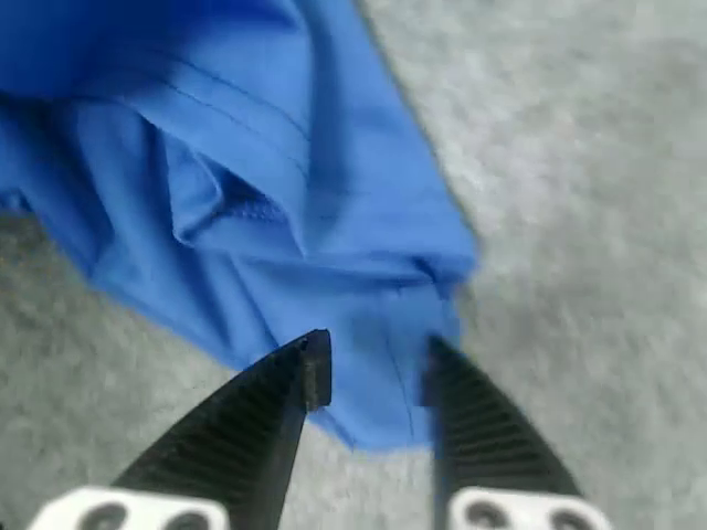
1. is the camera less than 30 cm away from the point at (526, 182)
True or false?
True
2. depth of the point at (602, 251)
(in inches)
Approximately 6.3 in.
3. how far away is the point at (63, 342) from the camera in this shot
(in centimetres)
Close to 17.1 cm.
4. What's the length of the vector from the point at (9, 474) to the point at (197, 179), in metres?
Straight line: 0.150 m.
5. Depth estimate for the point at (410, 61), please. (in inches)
Looks like 5.5 in.
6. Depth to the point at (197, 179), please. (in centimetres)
It's 14.0 cm away.
